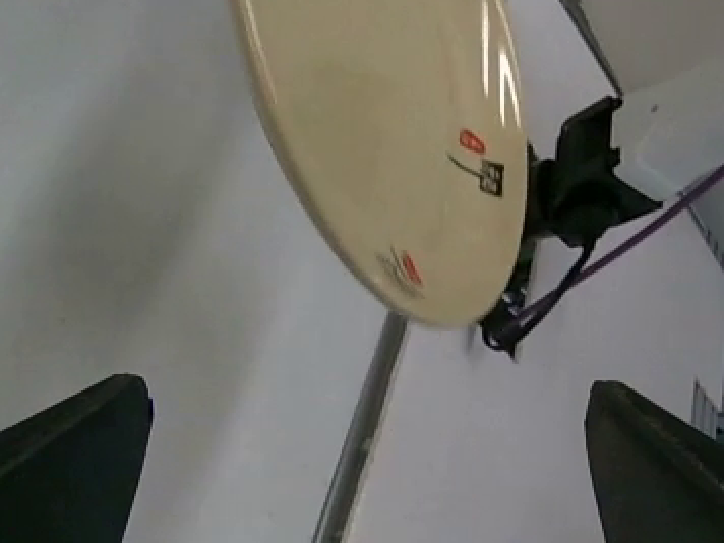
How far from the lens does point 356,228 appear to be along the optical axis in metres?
0.193

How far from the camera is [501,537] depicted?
60.3 centimetres

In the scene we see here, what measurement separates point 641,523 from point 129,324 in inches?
13.12

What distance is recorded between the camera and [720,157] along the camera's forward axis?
509mm

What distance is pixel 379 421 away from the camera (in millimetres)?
529

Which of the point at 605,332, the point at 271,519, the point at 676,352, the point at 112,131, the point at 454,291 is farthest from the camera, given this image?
the point at 676,352

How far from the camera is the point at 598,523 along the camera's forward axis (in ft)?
2.374

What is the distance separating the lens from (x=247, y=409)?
45.2cm

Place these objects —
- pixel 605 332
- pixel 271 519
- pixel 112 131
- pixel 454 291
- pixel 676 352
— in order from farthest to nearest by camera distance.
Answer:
pixel 676 352 → pixel 605 332 → pixel 271 519 → pixel 112 131 → pixel 454 291

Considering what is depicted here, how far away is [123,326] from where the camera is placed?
0.404 m

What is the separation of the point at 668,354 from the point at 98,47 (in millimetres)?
730

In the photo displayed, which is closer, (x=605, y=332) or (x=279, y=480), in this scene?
(x=279, y=480)

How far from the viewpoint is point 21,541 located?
10.3 cm

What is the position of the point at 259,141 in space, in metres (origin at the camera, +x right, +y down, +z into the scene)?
(-0.062, -0.079, 0.495)

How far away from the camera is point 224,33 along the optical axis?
48.9 cm

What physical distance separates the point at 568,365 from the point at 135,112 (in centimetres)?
46.2

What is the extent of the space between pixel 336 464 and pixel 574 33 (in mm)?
573

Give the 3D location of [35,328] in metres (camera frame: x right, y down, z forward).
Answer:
(-0.149, 0.026, 0.370)

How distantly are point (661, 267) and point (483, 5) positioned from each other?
2.465 ft

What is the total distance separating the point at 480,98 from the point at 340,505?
1.014 ft

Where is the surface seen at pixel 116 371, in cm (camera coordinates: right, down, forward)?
(-12.0, 4.9, 39.6)

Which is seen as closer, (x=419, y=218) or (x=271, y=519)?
(x=419, y=218)

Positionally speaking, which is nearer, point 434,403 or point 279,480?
point 279,480
